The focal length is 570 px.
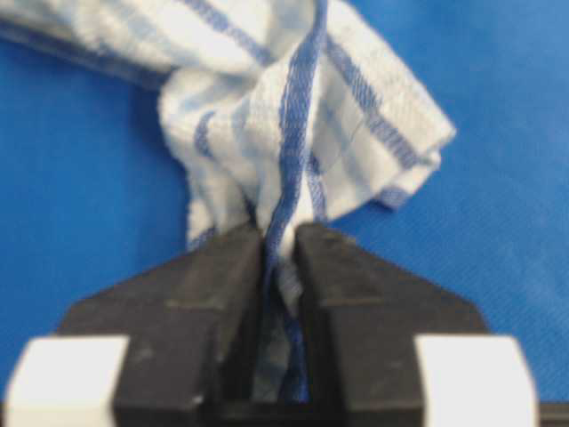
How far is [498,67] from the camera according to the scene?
0.463ft

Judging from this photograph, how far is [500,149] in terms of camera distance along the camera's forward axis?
0.455 feet

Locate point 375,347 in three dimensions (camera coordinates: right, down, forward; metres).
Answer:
(0.012, 0.017, 0.068)

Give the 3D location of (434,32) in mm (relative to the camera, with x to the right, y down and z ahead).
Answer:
(41, -45, 144)

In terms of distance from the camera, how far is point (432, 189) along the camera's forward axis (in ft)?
0.457

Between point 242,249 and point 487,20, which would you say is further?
point 487,20

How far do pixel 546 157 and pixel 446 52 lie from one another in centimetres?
3.6

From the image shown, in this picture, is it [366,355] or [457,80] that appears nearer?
[366,355]

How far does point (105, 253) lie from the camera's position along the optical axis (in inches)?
5.70

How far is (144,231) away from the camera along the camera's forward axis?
14.4cm

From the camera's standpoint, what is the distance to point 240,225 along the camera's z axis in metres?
0.131

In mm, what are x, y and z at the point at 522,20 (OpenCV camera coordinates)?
(63, -48, 142)

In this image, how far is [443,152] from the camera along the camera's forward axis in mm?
140

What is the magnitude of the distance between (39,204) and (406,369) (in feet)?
0.377

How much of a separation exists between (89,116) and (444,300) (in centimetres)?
10.8

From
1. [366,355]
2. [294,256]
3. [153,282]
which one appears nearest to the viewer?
[366,355]

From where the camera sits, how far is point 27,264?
0.479 feet

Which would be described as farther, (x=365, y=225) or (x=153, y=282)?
(x=365, y=225)

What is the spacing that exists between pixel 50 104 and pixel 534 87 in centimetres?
12.6

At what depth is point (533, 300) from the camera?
0.134 meters

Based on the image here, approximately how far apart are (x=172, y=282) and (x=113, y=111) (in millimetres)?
76

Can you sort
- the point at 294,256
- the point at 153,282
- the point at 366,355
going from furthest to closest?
the point at 294,256 > the point at 153,282 > the point at 366,355

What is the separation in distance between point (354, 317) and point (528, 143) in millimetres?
87
